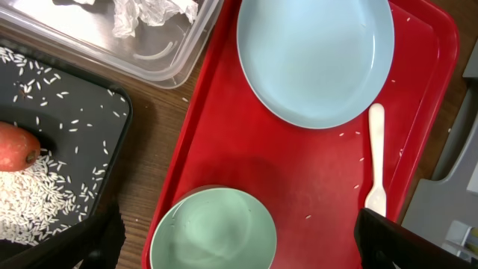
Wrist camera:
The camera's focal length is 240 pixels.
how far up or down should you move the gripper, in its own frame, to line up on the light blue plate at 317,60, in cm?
up: 2.7 cm
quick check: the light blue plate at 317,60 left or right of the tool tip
right
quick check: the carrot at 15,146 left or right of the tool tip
left
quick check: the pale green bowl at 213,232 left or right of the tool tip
left
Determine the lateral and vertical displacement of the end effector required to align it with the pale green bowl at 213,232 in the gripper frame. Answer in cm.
left: 2.9 cm, down: 14.5 cm
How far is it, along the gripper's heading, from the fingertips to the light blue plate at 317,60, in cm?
21.5 cm
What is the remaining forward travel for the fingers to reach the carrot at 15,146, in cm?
10.0 cm
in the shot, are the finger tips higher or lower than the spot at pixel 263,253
higher
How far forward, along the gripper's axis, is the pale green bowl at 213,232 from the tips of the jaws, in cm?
12.6 cm
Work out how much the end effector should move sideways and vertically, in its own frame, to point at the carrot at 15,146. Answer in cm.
left: 18.2 cm, down: 2.1 cm
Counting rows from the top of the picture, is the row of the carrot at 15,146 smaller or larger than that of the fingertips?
smaller
